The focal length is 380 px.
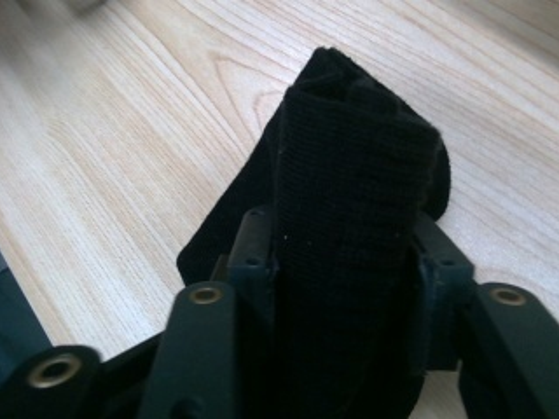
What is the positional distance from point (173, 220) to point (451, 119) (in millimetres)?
106

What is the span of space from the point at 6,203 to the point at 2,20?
0.109m

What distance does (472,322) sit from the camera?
64mm

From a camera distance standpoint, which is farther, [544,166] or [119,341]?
[119,341]

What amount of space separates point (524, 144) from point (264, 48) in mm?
101

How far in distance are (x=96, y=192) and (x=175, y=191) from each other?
0.039 meters

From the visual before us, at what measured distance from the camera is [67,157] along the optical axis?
0.573ft

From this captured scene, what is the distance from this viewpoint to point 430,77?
0.126 metres

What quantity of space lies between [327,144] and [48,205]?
5.95 inches

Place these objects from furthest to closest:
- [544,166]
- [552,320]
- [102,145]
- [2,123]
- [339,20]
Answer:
[2,123] → [102,145] → [339,20] → [544,166] → [552,320]

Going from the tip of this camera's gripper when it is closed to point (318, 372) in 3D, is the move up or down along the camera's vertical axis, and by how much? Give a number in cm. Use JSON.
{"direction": "down", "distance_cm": 2.7}

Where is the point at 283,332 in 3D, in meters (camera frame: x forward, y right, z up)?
(0.079, 0.001, -0.025)

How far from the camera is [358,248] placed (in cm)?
7.0

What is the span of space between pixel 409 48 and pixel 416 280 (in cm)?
9.3

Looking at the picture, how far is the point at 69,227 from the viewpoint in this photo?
16.5cm

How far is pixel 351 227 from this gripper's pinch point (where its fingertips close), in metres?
0.042

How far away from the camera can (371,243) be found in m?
0.070

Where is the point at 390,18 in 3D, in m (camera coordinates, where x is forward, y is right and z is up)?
(0.136, 0.041, 0.070)

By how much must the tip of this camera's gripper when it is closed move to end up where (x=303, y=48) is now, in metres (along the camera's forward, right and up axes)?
(0.034, -0.006, 0.069)

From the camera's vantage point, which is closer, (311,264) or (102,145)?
(311,264)

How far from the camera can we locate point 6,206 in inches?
7.12

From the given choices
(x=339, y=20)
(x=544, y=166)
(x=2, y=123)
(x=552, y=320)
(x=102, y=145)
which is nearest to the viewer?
(x=552, y=320)

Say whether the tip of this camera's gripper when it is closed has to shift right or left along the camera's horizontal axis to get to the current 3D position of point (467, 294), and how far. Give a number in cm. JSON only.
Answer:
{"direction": "right", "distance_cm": 2.1}

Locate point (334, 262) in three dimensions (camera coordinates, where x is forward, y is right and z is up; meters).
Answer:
(0.072, 0.011, -0.010)

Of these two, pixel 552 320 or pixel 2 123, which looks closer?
pixel 552 320

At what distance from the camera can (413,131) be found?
0.066 m

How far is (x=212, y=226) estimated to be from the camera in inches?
4.77
